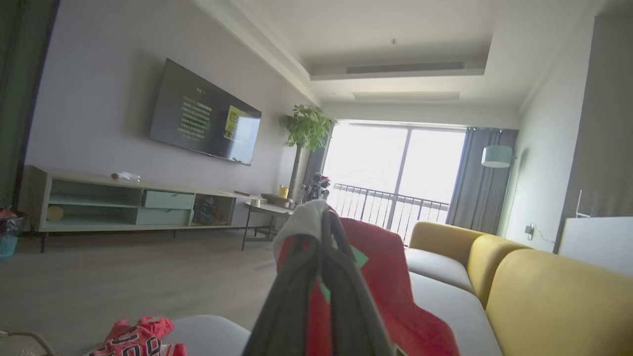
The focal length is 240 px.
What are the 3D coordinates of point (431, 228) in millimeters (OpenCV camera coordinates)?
(1078, 482, 2301)

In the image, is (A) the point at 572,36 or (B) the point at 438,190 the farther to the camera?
(B) the point at 438,190

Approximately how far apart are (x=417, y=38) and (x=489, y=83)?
2.941 feet

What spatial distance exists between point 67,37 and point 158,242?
1.55 metres

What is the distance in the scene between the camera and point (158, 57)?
1830 millimetres

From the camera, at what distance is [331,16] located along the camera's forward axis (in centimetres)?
204.4

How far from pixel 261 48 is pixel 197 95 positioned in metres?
0.86

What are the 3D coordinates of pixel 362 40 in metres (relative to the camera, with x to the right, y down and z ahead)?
(0.417, -1.257, 2.248)

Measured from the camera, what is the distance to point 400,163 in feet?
10.68

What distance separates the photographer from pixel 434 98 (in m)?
2.84

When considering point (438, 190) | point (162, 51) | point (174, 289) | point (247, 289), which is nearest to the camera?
point (174, 289)

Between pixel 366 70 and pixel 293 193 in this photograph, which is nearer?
pixel 366 70

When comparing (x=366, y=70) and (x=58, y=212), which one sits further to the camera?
(x=366, y=70)

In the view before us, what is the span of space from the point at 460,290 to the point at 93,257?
2.23 m

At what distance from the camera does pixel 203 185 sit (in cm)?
242.4

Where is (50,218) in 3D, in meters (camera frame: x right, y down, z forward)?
(-1.632, 0.254, 1.423)

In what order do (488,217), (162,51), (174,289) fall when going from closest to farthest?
(174,289)
(162,51)
(488,217)

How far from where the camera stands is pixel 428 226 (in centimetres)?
233.4

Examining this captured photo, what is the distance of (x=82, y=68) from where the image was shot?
4.853 feet

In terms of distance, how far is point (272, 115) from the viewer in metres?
2.99

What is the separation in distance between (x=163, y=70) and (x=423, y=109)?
271.8 centimetres

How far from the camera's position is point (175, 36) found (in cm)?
190.4

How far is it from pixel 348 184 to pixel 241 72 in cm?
199.6
